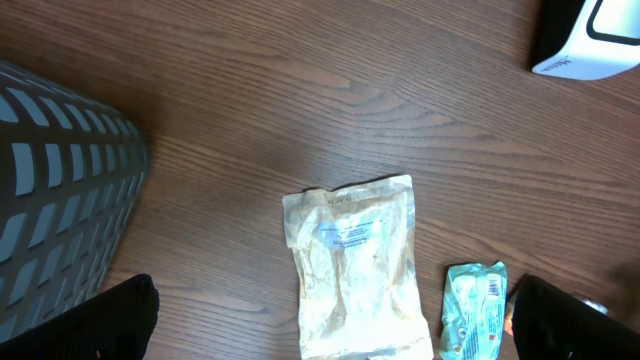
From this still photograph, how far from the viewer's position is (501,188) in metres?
0.395

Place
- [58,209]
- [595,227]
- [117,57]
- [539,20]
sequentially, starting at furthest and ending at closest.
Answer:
[595,227]
[539,20]
[117,57]
[58,209]

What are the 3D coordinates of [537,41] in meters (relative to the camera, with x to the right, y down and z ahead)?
(0.251, -0.162, 0.374)

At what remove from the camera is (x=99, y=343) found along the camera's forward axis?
0.072m

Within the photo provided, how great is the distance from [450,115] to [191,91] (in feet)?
0.965

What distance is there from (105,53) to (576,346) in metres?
0.429

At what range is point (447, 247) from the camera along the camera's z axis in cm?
40.0

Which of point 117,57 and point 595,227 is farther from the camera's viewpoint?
point 595,227

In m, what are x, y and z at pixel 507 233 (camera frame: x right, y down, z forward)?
(0.232, 0.066, 0.403)

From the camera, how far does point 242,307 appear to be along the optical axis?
0.390 metres

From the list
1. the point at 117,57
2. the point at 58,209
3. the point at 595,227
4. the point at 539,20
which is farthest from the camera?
the point at 595,227

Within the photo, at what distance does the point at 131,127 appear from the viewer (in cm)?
31.0

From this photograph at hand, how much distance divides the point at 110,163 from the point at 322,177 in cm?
20.9

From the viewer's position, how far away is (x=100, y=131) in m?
0.230

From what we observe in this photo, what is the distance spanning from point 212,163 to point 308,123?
0.117 m

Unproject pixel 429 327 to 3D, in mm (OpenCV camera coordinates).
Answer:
(136, 186, 410)

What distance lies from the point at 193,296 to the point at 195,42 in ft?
0.947

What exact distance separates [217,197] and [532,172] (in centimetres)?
37.9

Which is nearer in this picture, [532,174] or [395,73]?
[395,73]

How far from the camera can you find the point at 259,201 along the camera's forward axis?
0.374 meters

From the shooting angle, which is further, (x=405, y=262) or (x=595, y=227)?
(x=595, y=227)

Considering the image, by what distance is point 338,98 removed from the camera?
366 mm

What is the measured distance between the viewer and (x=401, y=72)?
0.367m
